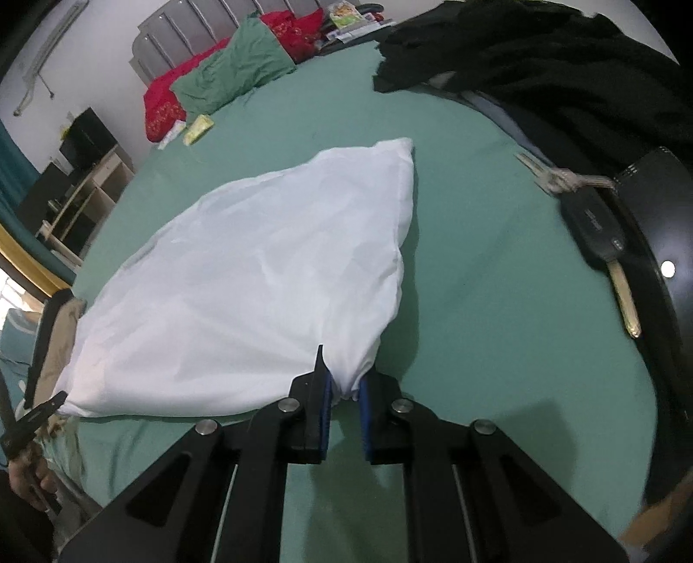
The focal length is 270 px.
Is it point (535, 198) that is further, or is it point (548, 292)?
point (535, 198)

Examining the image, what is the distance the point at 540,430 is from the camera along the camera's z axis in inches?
3.66

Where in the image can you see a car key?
(607,242)

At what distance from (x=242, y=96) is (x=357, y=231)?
1026 mm

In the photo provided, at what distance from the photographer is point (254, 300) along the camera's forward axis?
0.566 ft

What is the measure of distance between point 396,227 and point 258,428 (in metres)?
0.14

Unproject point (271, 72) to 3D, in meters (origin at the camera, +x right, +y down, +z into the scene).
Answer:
(-0.287, -0.839, 0.771)

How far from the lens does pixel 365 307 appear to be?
0.13m

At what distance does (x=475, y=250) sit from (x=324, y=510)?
18.1cm

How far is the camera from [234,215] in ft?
0.82

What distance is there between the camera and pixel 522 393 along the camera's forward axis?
107mm

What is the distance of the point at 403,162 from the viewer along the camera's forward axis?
0.20 metres

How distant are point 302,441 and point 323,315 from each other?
0.260 feet

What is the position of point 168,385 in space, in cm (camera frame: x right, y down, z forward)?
(-13.2, 7.4, 15.8)

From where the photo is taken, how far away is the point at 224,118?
659 millimetres

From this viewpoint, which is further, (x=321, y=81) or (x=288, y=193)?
(x=321, y=81)

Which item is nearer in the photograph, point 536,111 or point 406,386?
point 406,386

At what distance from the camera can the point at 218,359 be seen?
161 millimetres
